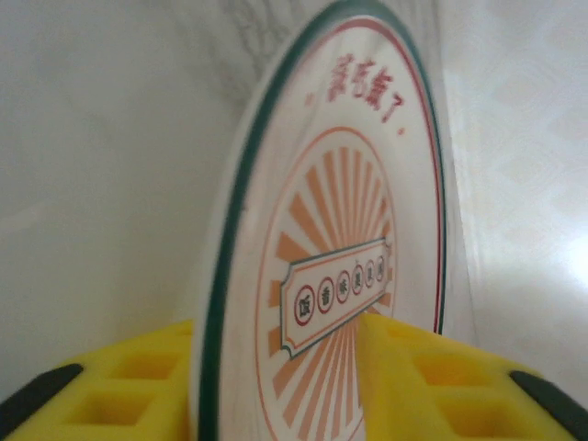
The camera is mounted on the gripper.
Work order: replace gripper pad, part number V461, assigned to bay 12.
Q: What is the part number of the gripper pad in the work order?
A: The part number is V461.
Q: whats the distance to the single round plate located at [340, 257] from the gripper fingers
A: 46 mm
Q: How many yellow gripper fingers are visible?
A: Two
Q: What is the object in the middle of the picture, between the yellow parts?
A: It is a round white plate with a dark green rim and red and orange printed designs.
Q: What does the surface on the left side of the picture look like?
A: Smooth and grey, with faint marble-like markings
